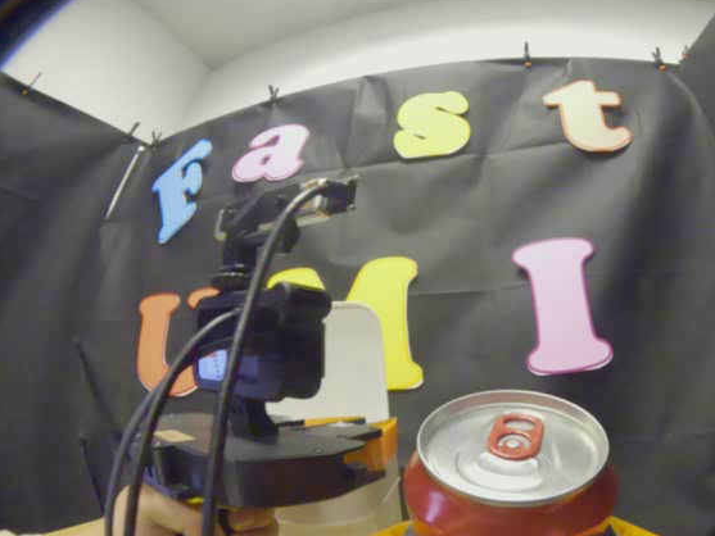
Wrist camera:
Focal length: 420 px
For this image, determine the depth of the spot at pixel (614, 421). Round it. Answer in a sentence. The image puts the spot at pixel (614, 421) at a depth of 23 inches.
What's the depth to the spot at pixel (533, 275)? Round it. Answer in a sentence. The spot at pixel (533, 275) has a depth from the camera of 30 inches.
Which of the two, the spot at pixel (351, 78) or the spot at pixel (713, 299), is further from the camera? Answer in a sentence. In this photo, of the spot at pixel (351, 78) and the spot at pixel (713, 299), the more distant one is the spot at pixel (351, 78).
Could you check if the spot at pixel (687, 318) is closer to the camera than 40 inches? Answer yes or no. yes
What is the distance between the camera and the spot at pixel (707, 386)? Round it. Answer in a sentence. The spot at pixel (707, 386) is at a depth of 21 inches.
